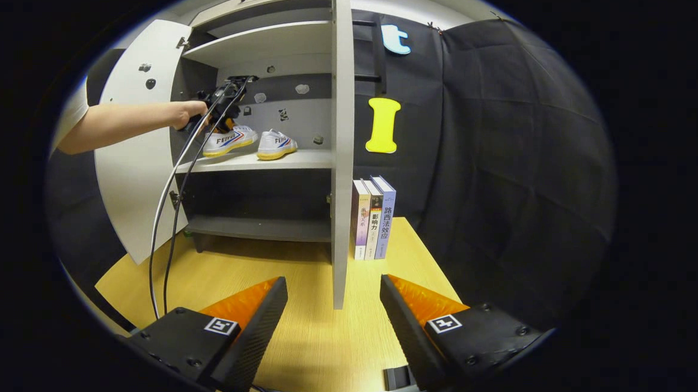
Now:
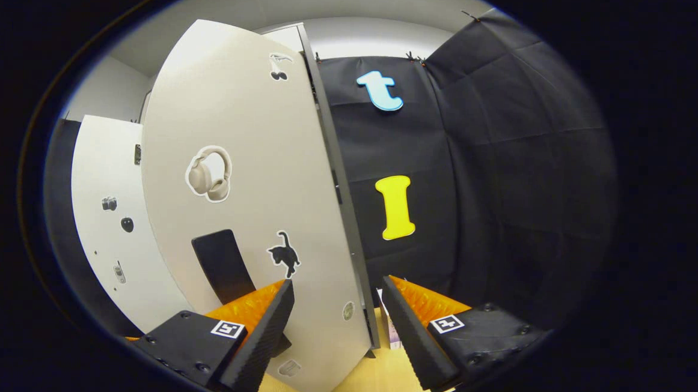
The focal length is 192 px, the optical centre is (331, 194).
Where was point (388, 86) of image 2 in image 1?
[401, 37]
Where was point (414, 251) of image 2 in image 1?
[393, 170]
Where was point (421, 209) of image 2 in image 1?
[406, 135]
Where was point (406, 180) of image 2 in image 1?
[397, 105]
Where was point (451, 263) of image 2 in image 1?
[423, 199]
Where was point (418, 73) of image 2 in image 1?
[433, 37]
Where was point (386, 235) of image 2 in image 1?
[369, 146]
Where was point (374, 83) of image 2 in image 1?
[389, 32]
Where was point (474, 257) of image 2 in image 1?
[446, 197]
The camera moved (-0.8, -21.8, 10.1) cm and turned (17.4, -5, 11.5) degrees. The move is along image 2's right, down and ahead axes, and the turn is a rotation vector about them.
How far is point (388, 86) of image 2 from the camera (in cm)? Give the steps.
Same point in image 1: (401, 37)
Lens distortion: too large to triangulate
Depth by eye ≈ 79.6 cm
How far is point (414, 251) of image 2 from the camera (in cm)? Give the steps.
Same point in image 1: (393, 170)
Lens distortion: too large to triangulate
Depth by eye ≈ 80.5 cm
